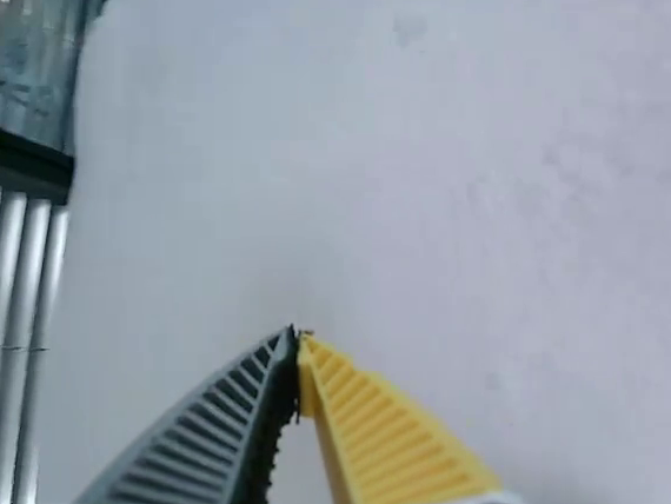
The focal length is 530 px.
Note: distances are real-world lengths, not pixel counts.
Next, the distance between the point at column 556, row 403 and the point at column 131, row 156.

0.414 m

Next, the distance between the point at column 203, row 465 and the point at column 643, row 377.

0.199 m

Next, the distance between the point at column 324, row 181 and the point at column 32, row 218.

0.373 m

